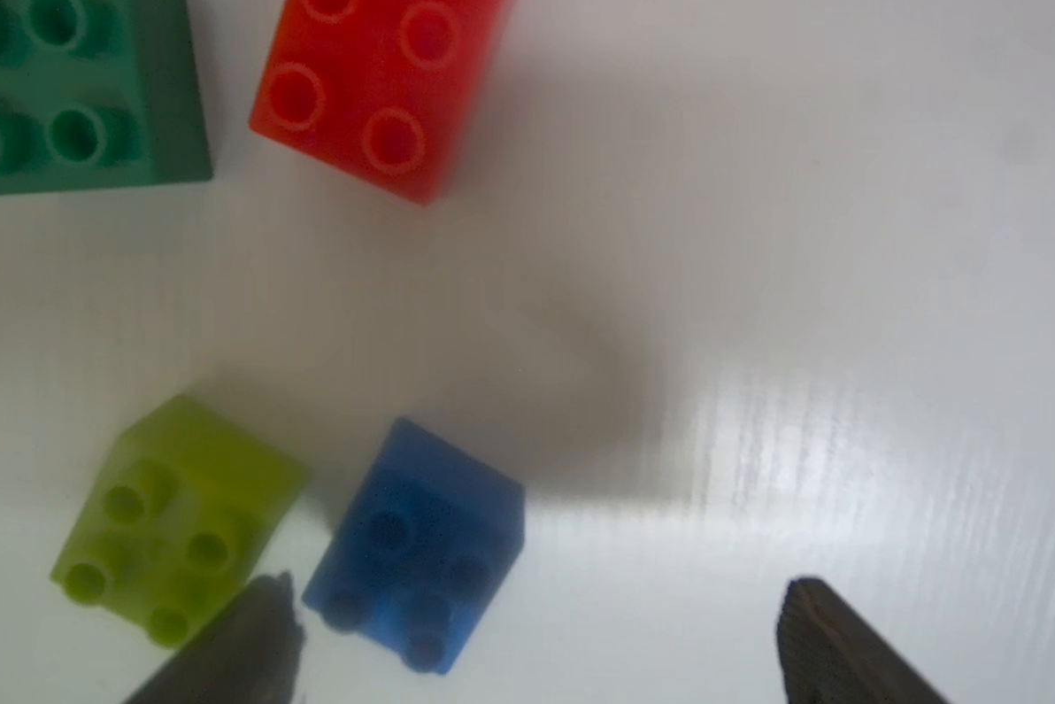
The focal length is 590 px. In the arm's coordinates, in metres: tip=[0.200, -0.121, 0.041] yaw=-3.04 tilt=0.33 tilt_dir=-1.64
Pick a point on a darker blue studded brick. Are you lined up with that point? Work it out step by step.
Darker blue studded brick: at (427, 542)
Where the gripper would land: (532, 520)
Error right in the image ≈ -0.019 m
Error up in the image ≈ 0.003 m
Image right, in the arm's axes = (cos(yaw), sin(yaw)) = (cos(-3.04), sin(-3.04)) = (-0.995, -0.101)
Image up, in the arm's axes = (-sin(yaw), cos(yaw)) = (0.101, -0.995)
Move = error right × image right + error up × image up = -0.019 × (-0.995, -0.101) + 0.003 × (0.101, -0.995) = (0.019, -0.001) m
New position = tip + move = (0.200, -0.121) + (0.019, -0.001) = (0.219, -0.122) m
Length of the move = √(0.019² + (-0.001)²) = 0.019 m
Lined up (within 0.02 m)? 0.019 < 0.02, so yes
